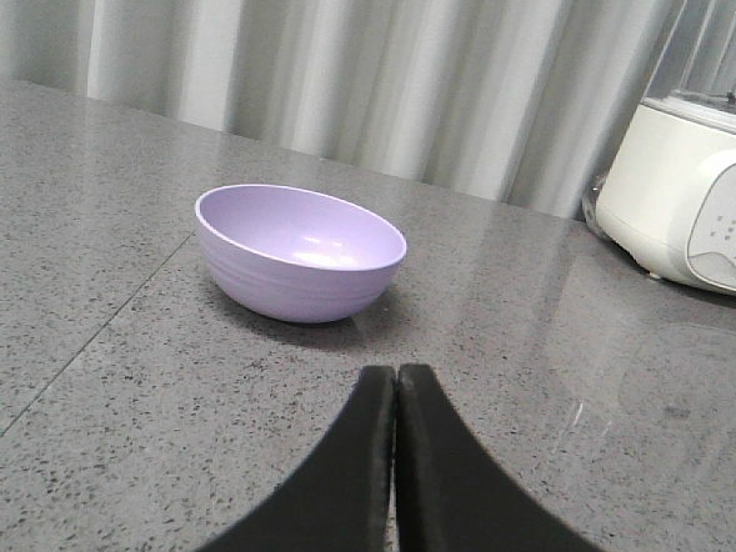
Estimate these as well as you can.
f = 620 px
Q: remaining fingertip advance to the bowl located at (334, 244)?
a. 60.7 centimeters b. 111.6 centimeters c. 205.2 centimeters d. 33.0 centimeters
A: d
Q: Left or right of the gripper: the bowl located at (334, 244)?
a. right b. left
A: b
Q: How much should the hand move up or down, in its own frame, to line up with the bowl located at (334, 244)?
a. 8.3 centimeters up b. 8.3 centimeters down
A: b
